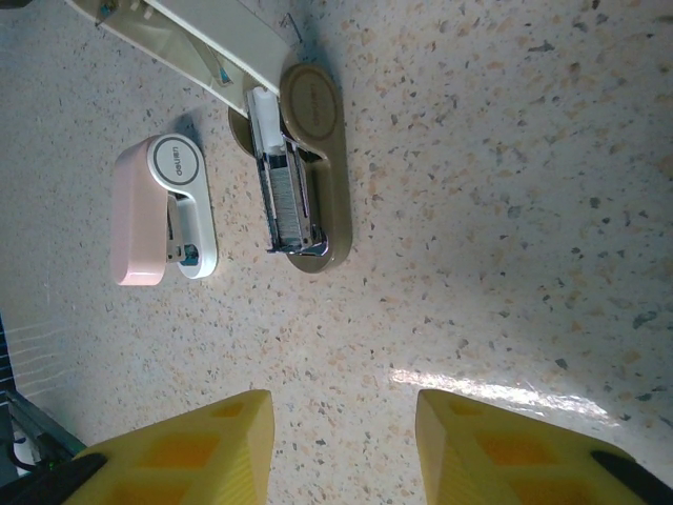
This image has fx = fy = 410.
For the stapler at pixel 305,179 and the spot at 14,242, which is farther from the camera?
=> the spot at 14,242
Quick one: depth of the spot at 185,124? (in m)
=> 0.196 metres
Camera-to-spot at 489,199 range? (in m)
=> 0.108 metres
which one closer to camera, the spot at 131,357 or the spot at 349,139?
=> the spot at 349,139
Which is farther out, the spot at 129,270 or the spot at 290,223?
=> the spot at 129,270
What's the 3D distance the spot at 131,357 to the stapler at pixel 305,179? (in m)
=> 0.226 metres
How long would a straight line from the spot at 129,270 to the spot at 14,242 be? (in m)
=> 0.407 metres
